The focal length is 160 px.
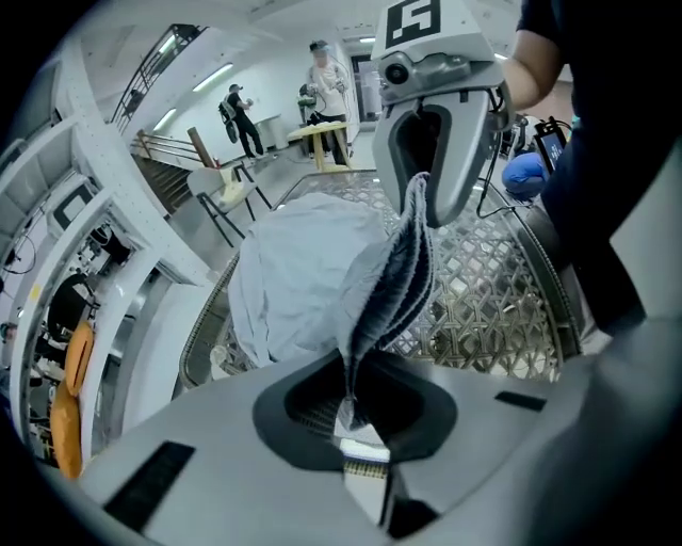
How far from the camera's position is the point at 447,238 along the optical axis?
238 mm

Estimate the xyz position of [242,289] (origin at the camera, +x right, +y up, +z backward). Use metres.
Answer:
(-0.159, -0.027, -0.229)

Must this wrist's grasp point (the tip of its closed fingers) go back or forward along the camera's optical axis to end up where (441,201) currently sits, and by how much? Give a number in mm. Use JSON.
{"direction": "back", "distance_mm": 29}

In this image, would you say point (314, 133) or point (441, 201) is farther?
point (314, 133)

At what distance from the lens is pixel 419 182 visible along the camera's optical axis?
0.090 metres

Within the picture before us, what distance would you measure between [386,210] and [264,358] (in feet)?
1.039

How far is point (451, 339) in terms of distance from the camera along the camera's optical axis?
0.509 ft

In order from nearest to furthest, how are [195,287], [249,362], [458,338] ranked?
1. [458,338]
2. [249,362]
3. [195,287]

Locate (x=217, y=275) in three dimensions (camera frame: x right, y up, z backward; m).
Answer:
(-1.118, -0.031, -1.222)

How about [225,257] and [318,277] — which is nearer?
[318,277]

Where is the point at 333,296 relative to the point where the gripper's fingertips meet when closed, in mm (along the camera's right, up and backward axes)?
(-21, 22, -94)

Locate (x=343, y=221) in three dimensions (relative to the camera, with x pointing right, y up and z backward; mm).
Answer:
(1, 96, -295)

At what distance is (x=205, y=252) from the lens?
4.494 feet

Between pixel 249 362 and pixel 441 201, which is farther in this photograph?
pixel 249 362

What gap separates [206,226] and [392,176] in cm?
198.2

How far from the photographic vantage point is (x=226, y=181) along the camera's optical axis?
1.213 m

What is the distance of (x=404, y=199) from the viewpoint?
98 mm

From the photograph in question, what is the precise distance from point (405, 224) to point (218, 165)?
569.3cm

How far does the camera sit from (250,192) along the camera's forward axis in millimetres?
1232

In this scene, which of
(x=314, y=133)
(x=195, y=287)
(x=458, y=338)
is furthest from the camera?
(x=314, y=133)

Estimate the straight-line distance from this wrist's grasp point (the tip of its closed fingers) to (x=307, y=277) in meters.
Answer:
0.139

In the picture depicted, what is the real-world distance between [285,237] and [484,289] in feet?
1.105

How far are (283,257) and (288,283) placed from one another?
5.6 centimetres

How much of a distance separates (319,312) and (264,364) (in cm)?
8.9

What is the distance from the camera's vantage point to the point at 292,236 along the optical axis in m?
0.291

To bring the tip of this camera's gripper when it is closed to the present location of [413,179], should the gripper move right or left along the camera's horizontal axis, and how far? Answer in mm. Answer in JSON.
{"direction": "right", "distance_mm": 39}

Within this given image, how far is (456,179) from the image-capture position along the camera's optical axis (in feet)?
0.239
